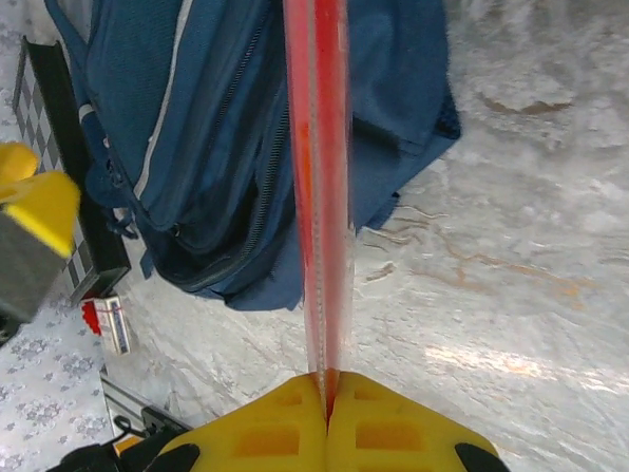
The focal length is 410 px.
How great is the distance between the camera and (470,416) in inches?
8.81

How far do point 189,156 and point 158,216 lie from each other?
0.070 meters

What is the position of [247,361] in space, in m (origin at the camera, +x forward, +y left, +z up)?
(0.383, 0.062, -0.117)

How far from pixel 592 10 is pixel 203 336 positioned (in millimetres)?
410

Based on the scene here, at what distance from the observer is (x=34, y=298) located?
0.189m

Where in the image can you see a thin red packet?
(316, 178)

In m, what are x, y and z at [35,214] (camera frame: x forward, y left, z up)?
(0.181, 0.122, 0.009)

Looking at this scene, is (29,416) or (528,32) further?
(29,416)

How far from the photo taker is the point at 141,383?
608mm

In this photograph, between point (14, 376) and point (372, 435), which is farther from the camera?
point (14, 376)

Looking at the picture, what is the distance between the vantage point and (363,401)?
77 mm

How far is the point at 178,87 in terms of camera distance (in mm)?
234

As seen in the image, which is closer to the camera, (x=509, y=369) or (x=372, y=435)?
(x=372, y=435)

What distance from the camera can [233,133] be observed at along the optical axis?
225 millimetres

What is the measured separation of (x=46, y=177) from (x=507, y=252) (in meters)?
0.221

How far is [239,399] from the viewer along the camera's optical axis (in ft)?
1.335

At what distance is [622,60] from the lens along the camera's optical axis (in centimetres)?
15.2

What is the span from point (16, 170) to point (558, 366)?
0.308m
